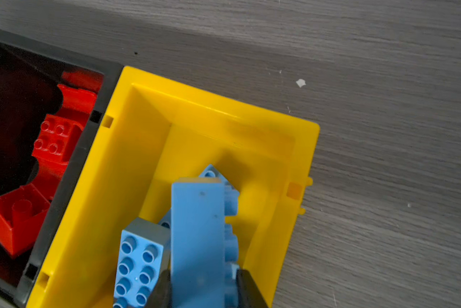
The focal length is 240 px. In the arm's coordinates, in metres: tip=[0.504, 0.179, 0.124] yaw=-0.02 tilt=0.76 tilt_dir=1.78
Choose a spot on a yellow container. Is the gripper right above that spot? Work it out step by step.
Yellow container: pixel (172, 129)
Spot straight below the gripper: (203, 282)
Error right in the picture ≈ -0.049 m
Error up in the picture ≈ 0.093 m
Picture right, in the arm's axes = (cos(yaw), sin(yaw)) = (cos(-0.02), sin(-0.02)) = (1.000, -0.020)
Picture up, in the arm's axes = (-sin(yaw), cos(yaw)) = (0.020, 1.000)
Move = error right × picture right + error up × picture up = -0.049 × (1.000, -0.020) + 0.093 × (0.020, 1.000) = (-0.047, 0.094) m
New position = tip + move = (0.504, 0.179) + (-0.047, 0.094) = (0.457, 0.273) m
Distance to move = √((-0.047)² + 0.094²) = 0.105 m
Lined up (within 0.02 m)? 0.105 ≥ 0.02, so no
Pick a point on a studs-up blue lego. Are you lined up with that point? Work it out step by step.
Studs-up blue lego: pixel (146, 238)
Spot straight below the gripper: (203, 282)
Error right in the picture ≈ -0.051 m
Error up in the picture ≈ 0.011 m
Picture right, in the arm's axes = (cos(yaw), sin(yaw)) = (cos(-0.02), sin(-0.02)) = (1.000, -0.020)
Picture up, in the arm's axes = (-sin(yaw), cos(yaw)) = (0.020, 1.000)
Move = error right × picture right + error up × picture up = -0.051 × (1.000, -0.020) + 0.011 × (0.020, 1.000) = (-0.051, 0.012) m
New position = tip + move = (0.504, 0.179) + (-0.051, 0.012) = (0.453, 0.191) m
Distance to move = √((-0.051)² + 0.012²) = 0.052 m
Lined up (within 0.02 m)? 0.052 ≥ 0.02, so no
